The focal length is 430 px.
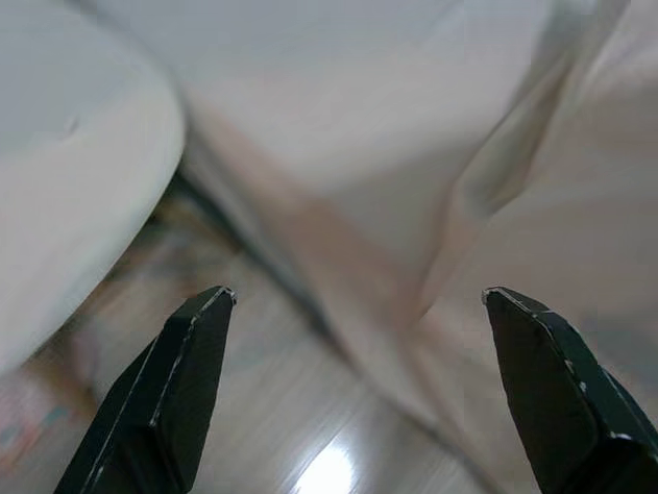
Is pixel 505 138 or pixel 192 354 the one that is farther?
pixel 505 138

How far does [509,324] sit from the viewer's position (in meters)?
0.10

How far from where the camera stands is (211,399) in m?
0.09

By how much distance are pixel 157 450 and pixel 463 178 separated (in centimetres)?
32.0

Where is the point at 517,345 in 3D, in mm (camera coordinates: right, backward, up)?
(42, -93, -22)

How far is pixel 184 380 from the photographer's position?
0.08 meters

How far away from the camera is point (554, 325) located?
0.276 ft

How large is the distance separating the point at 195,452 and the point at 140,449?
1.7 centimetres

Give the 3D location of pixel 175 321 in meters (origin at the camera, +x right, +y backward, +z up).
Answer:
(-0.031, -0.086, -0.015)

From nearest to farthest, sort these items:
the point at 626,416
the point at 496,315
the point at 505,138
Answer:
the point at 626,416 < the point at 496,315 < the point at 505,138

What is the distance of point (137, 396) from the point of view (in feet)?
0.23

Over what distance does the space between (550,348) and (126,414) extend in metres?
0.08

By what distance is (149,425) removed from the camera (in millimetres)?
66

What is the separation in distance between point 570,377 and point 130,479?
7.6 centimetres

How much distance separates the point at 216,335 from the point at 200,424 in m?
0.02

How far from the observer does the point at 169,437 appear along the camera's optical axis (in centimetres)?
7.1

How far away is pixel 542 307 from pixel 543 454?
0.098 feet

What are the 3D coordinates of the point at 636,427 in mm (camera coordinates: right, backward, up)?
(47, -65, -28)

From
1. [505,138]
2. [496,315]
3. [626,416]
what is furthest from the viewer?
[505,138]

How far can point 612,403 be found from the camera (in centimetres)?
6.8

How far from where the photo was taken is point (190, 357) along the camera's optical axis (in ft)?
0.26
